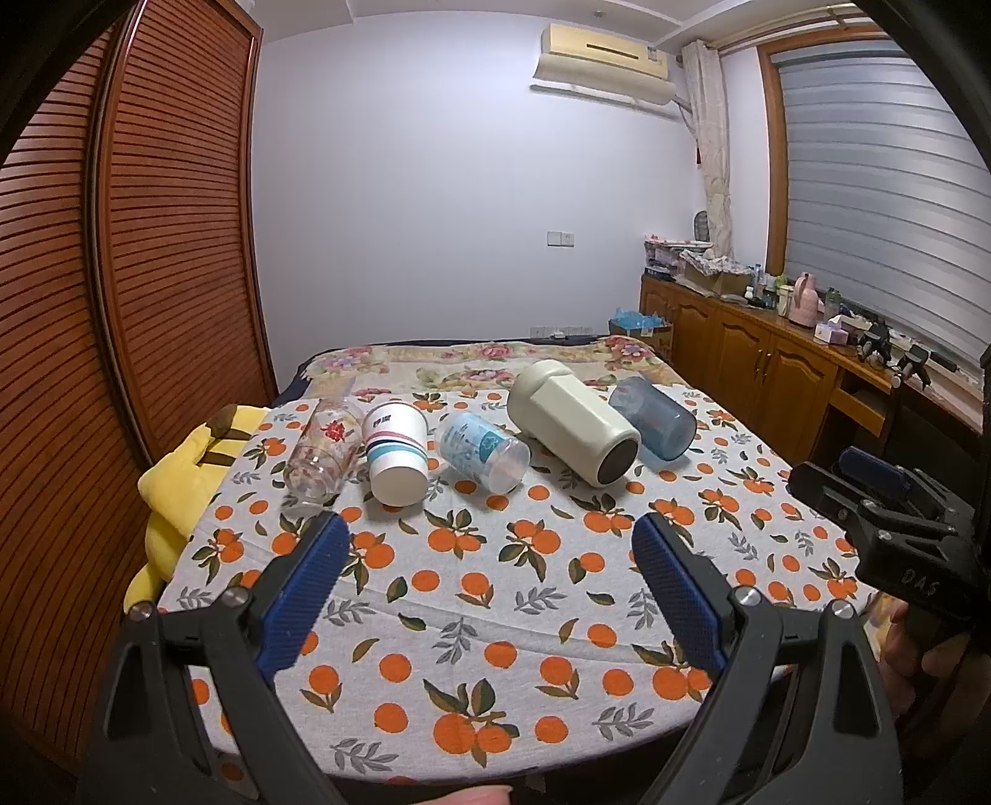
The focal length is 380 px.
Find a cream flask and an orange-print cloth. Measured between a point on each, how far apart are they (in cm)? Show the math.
Cream flask: at (572, 422), depth ≈ 35.4 cm
Orange-print cloth: at (495, 594), depth ≈ 25.2 cm
Difference across the image ≈ 14.2 cm
Depth difference = 35.4 − 25.2 = 10.2 cm
Total distance = √(difference across the image² + depth difference²) = √(14.2² + 10.2²) = 17.5 cm
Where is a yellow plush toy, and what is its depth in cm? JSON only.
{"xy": [180, 488], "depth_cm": 40.7}
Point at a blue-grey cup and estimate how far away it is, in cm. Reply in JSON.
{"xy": [653, 418], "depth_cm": 39.6}
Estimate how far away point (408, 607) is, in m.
0.237
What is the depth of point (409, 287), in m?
2.118
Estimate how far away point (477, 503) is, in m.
0.341
